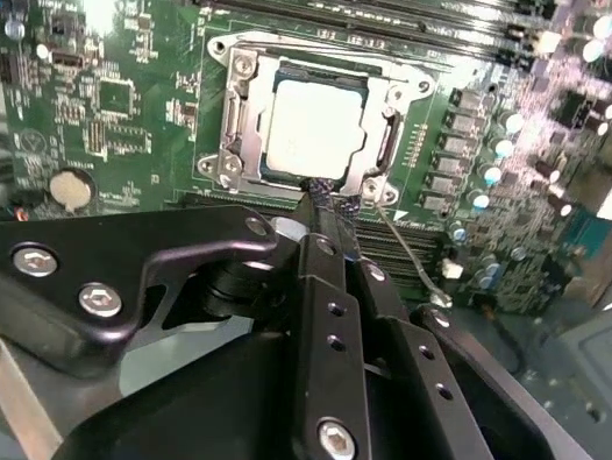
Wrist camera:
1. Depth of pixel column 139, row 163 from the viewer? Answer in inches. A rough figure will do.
Estimated at 9 in.
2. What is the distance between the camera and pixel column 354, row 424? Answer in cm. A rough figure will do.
About 7 cm.
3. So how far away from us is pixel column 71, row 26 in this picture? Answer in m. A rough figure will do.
Looks like 0.20 m.
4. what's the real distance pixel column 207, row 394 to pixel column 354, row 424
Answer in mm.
Around 22 mm.
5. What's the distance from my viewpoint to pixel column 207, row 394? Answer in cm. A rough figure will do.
Pixel column 207, row 394 sits about 7 cm away.
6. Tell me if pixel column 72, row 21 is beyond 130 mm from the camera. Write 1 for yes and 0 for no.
1
